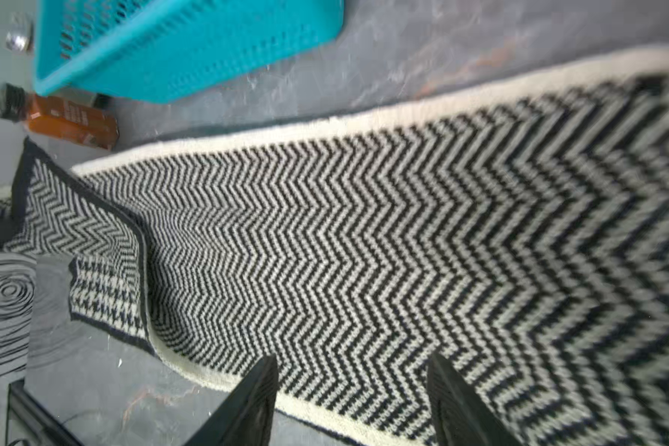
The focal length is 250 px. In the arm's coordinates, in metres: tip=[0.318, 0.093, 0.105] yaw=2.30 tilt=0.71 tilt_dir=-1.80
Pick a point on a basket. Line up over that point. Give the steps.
Basket: at (151, 50)
Going straight down, the gripper lands at: (413, 312)
Offset right in the picture ≈ -0.197 m
Offset up in the picture ≈ 0.195 m
Picture right, in the arm's axes = (cos(yaw), sin(yaw)) = (cos(2.30), sin(2.30)) = (-0.666, 0.746)
Picture up, in the arm's axes = (-sin(yaw), cos(yaw)) = (-0.746, -0.666)
Move = offset right × picture right + offset up × picture up = -0.197 × (-0.666, 0.746) + 0.195 × (-0.746, -0.666) = (-0.014, -0.277) m
New position = tip + move = (0.318, 0.093) + (-0.014, -0.277) = (0.304, -0.184) m
Length of the move = √((-0.014)² + (-0.277)²) = 0.277 m
Lined up already (within 0.02 m)? 0.277 ≥ 0.02, so no
